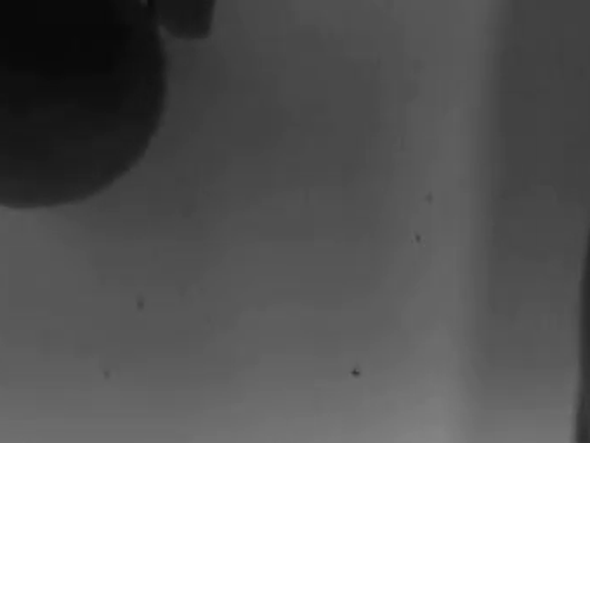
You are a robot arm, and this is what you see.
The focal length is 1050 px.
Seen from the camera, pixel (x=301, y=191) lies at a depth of 20.2 cm.
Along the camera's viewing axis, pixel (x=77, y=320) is 19.6 cm out.
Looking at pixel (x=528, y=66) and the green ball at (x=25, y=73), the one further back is pixel (x=528, y=66).
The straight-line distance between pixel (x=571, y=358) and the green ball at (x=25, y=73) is 12.2 cm.
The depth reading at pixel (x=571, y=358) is 21.6 cm.
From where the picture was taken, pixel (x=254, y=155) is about 20.0 cm away.
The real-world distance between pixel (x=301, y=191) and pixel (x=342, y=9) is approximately 3.5 cm.
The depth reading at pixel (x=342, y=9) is 20.2 cm.
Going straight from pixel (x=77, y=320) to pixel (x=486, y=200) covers 8.3 cm.
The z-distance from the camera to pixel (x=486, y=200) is 21.0 cm.
